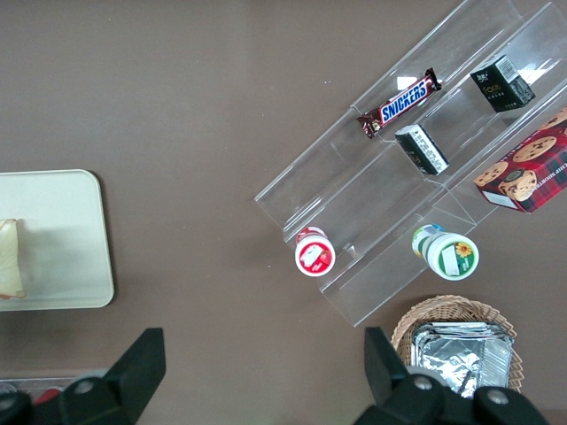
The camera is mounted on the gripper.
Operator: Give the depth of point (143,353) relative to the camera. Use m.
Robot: Depth: 0.122 meters.
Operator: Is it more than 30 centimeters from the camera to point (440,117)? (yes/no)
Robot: yes
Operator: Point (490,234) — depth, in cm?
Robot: Its depth is about 63.4 centimeters.
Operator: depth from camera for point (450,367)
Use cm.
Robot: Maybe 60.5 centimeters.
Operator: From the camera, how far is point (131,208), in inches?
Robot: Its depth is about 24.9 inches.
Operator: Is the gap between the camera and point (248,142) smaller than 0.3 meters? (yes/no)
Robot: no
